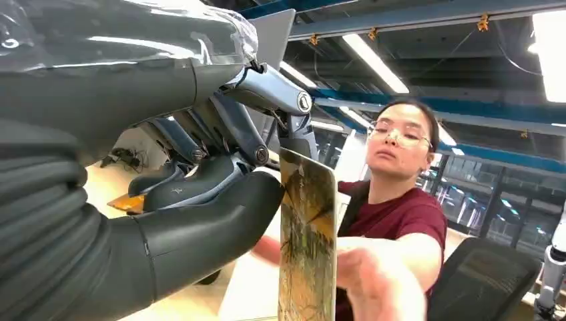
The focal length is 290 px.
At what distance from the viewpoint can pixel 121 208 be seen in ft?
2.68

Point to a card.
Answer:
(307,240)

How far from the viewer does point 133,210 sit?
2.722 ft

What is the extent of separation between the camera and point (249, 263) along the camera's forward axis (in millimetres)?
470

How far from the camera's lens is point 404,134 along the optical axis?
2.345ft
